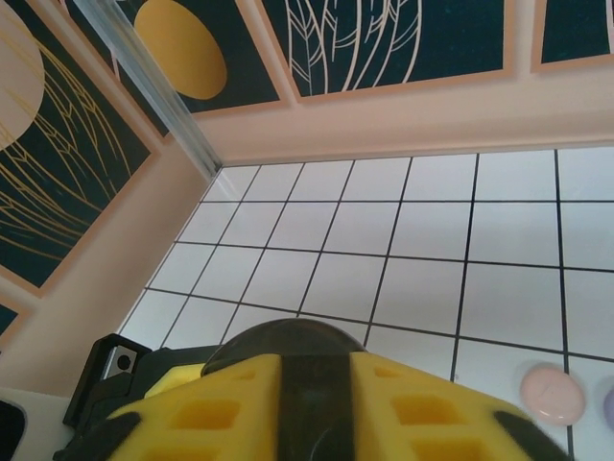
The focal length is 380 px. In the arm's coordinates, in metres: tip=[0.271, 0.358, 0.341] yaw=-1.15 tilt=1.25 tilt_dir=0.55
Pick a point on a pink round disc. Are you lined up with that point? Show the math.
Pink round disc: at (552, 394)
Spot straight below the gripper: (315, 374)
Offset right in the image ≈ 0.109 m
Offset up in the image ≈ 0.090 m, after correcting for the viewing angle (in raw pixels, the point is below the landing spot)
Image right, in the arm's axes = (cos(yaw), sin(yaw)) = (cos(-1.15), sin(-1.15)) = (0.408, -0.913)
Image up, in the arm's axes = (-sin(yaw), cos(yaw)) = (0.913, 0.408)
Move = offset right × image right + offset up × image up = 0.109 × (0.408, -0.913) + 0.090 × (0.913, 0.408) = (0.127, -0.063) m
Goal = tip + move = (0.271, 0.358) + (0.127, -0.063) = (0.398, 0.295) m
Distance to move = √(0.127² + (-0.063)²) = 0.142 m
Lined up (within 0.02 m)? 0.142 ≥ 0.02, so no
